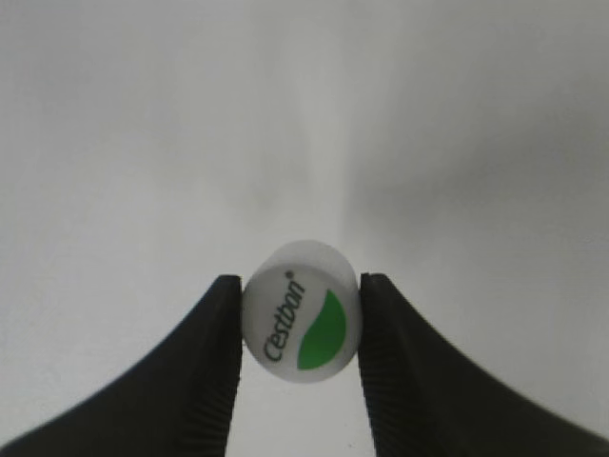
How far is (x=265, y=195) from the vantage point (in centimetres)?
15.4

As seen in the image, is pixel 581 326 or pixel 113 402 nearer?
pixel 113 402

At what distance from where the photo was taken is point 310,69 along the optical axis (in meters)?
0.148

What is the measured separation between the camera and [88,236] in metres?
0.162

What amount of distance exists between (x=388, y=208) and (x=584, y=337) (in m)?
0.074

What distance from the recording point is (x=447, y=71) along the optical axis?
144 mm

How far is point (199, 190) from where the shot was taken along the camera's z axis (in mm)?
156

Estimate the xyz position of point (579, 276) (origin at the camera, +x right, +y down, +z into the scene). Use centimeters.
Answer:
(8.5, 2.0, 14.7)

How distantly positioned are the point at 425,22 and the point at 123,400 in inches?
5.09

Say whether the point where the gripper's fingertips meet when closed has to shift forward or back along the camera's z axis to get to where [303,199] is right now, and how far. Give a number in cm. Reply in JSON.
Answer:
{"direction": "forward", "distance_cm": 3.2}

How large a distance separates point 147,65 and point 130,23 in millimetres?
14

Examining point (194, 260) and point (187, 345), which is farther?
point (194, 260)

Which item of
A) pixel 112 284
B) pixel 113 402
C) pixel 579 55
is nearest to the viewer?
pixel 113 402

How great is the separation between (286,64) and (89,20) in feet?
0.218

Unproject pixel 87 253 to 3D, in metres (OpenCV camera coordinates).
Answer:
(-0.076, 0.015, 0.163)

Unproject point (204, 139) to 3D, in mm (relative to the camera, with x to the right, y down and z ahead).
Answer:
(-34, -24, 154)

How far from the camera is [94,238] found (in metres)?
0.162

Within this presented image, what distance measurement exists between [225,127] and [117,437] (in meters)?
0.110

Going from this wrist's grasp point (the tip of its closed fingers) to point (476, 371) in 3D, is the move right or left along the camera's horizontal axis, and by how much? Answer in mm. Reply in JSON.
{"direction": "right", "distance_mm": 29}

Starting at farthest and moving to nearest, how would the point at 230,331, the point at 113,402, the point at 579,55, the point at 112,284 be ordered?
1. the point at 112,284
2. the point at 579,55
3. the point at 230,331
4. the point at 113,402

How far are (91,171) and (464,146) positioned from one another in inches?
4.84

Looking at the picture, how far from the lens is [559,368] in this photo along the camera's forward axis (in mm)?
151

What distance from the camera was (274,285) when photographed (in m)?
0.109

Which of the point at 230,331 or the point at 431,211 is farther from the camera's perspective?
the point at 431,211

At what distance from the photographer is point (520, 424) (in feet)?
0.202

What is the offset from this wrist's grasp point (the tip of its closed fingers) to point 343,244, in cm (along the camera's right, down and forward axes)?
(1.3, -1.5, 3.2)

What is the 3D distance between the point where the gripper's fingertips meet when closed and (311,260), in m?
0.018
